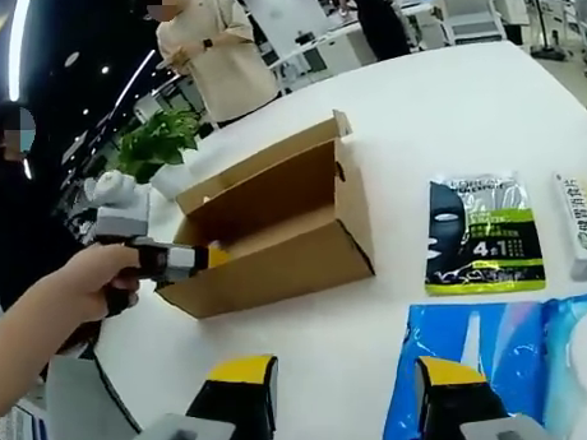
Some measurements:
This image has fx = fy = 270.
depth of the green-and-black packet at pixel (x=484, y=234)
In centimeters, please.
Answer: 21.7
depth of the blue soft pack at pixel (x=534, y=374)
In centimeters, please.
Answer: 8.7
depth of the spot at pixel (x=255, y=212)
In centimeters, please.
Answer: 42.9
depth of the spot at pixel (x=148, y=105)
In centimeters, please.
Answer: 510.6
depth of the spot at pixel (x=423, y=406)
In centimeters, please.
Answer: 7.0
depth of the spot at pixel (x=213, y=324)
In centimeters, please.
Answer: 35.8
